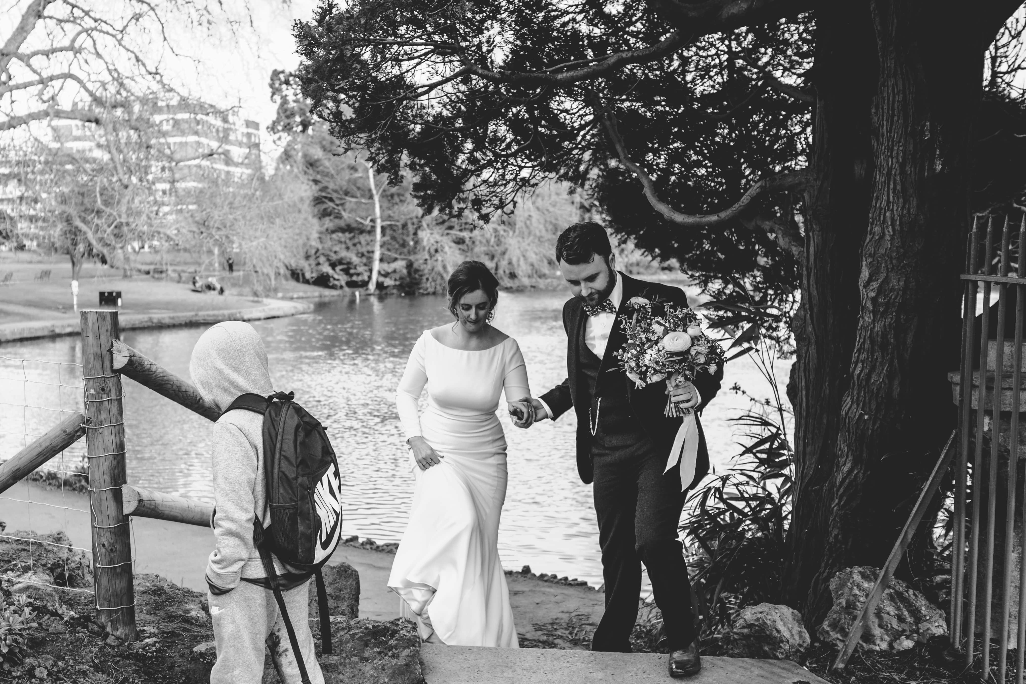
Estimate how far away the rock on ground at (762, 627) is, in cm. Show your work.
Edge pixels: (723, 637), (810, 640)
Actual span ≈ 39.0 cm
Span in pixels = √((810 − 723)² + (640 − 637)²) = 87 px
Focal length ≈ 1030 px
Distance = focal length × actual span ÷ span in pixels = 1030 × 39.0 ÷ 87 = 461.7 cm
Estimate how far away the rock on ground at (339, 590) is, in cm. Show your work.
Edge pixels: (344, 561), (349, 618)
Actual span ≈ 32.4 cm
Span in pixels = √((349 − 344)² + (618 − 561)²) = 57 px
Distance = focal length × actual span ÷ span in pixels = 1030 × 32.4 ÷ 57 = 585.5 cm
